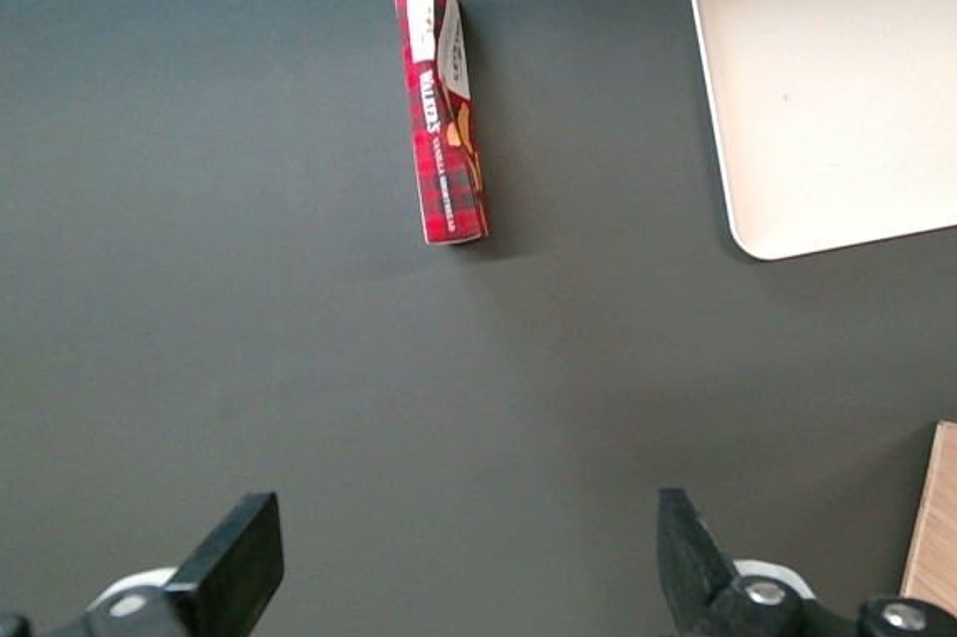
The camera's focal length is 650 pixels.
From where the picture was taken, the long narrow tartan box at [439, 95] is about 0.467m away.
Horizontally, the long narrow tartan box is offset from the gripper to the left.
